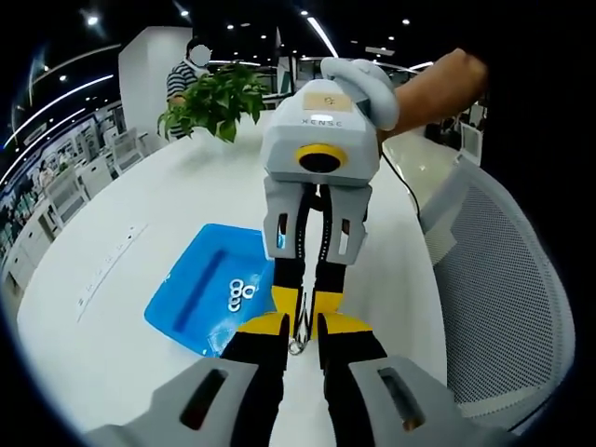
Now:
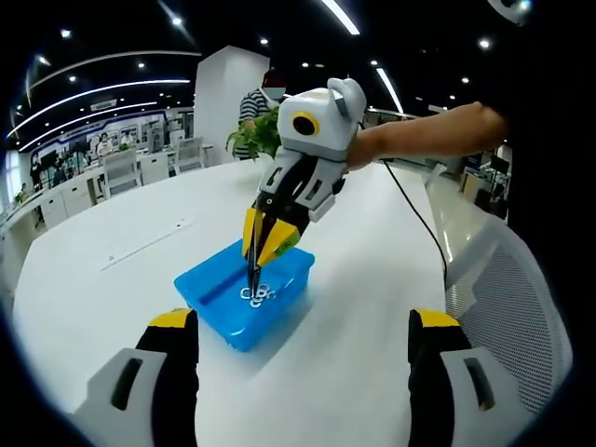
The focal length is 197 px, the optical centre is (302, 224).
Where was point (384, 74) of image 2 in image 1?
[315, 23]
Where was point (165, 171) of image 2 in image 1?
[107, 175]
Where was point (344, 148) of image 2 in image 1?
moved
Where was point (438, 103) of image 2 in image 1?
[375, 45]
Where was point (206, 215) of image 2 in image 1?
[154, 214]
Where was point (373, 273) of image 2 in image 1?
hidden
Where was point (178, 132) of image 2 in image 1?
[111, 130]
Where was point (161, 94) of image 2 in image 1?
[87, 98]
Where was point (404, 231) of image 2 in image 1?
hidden
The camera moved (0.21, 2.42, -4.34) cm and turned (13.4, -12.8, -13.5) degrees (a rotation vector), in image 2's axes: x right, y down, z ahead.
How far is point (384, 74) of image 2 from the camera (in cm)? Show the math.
Match in image 1: (315, 23)
Lens distortion: too large to triangulate
Depth: about 309.9 cm
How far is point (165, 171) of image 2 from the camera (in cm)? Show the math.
Match in image 1: (107, 175)
Lens distortion: too large to triangulate
Depth: about 199.2 cm
